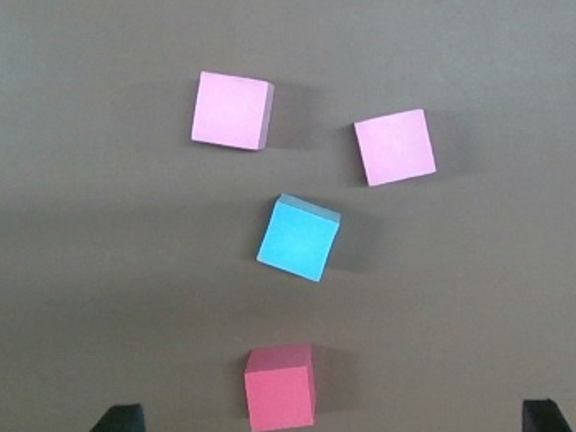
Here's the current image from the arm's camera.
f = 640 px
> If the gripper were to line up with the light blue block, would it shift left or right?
left
